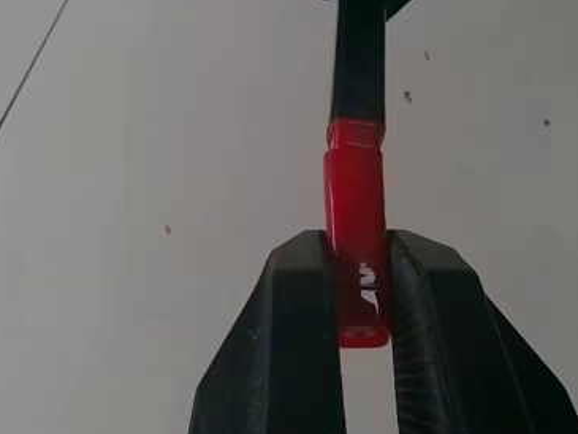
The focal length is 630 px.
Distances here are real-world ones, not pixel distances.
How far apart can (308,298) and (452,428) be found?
0.02 m

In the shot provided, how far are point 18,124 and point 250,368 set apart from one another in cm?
23.0

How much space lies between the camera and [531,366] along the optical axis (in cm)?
6.8

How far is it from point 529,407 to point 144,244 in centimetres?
16.2

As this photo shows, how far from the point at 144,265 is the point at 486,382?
154 mm

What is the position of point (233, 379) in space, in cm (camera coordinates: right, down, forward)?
(-0.6, 1.7, 6.7)

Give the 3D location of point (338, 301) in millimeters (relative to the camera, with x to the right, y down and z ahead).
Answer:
(7, 13, 95)

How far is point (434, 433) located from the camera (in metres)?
0.07

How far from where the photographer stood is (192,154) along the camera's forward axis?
0.752 ft

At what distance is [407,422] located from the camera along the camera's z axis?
7.8 centimetres

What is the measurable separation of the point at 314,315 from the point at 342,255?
0.091 feet

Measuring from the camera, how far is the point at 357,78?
111 millimetres

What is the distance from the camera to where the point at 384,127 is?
0.11m

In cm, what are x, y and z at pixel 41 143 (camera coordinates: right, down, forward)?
(-9.9, -3.0, 25.1)

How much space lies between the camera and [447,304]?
0.07 m

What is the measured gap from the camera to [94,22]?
11.63 inches

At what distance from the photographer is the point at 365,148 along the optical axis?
10.6 cm
